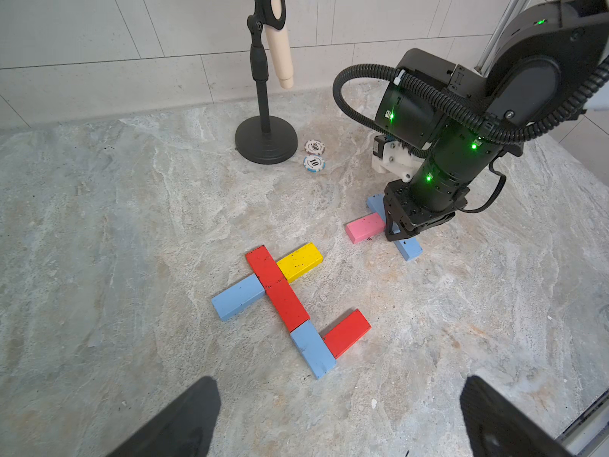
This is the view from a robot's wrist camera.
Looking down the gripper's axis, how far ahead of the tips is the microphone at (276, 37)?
39.2 centimetres
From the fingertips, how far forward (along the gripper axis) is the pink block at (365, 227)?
30.8 centimetres
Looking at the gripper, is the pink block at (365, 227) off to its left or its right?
right
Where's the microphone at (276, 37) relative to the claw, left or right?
left
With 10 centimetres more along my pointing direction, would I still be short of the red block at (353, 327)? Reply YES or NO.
YES
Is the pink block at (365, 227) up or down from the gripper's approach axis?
down
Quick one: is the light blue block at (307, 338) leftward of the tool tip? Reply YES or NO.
YES
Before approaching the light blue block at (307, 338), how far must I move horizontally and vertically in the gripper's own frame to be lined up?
left: 4.1 centimetres / down: 15.5 centimetres
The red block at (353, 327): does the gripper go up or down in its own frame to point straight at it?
down
